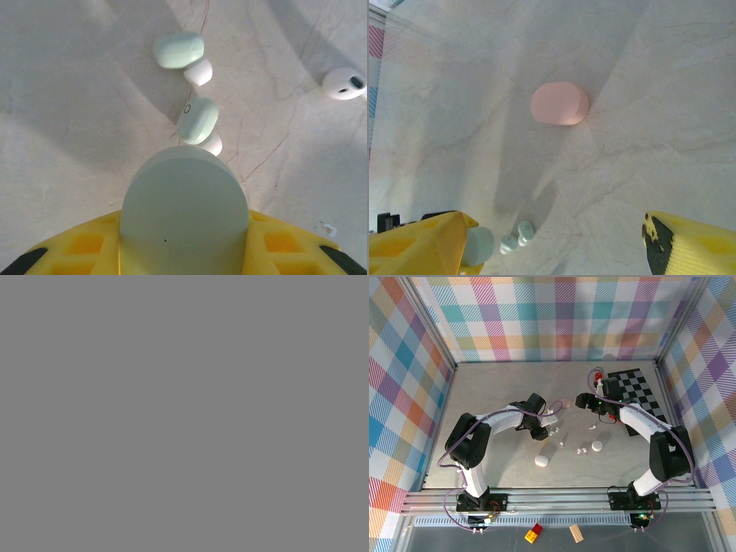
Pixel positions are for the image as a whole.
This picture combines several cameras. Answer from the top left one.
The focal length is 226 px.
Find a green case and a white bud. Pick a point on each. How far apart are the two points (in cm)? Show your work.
Green case: pixel (183, 209), depth ≈ 6.6 cm
White bud: pixel (343, 83), depth ≈ 9.5 cm
Difference across the image ≈ 8.1 cm
Depth difference = 9.5 − 6.6 = 2.9 cm
Total distance = √(difference across the image² + depth difference²) = √(8.1² + 2.9²) = 8.6 cm
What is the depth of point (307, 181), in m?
0.111
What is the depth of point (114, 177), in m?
0.108
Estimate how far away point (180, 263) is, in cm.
6.8
